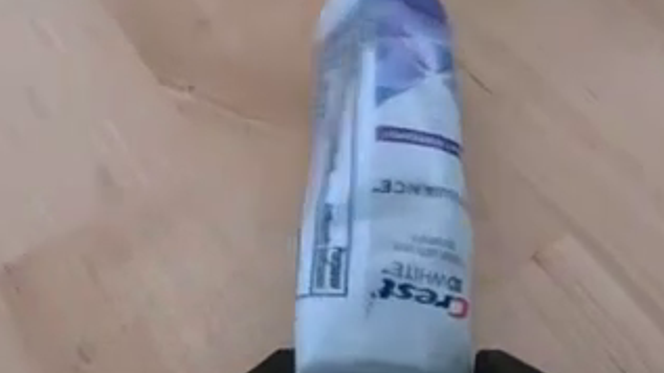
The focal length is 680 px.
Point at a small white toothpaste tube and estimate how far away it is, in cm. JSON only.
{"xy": [388, 239], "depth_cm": 9.8}
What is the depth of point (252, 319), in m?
0.12
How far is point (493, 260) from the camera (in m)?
0.12
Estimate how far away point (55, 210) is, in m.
0.13
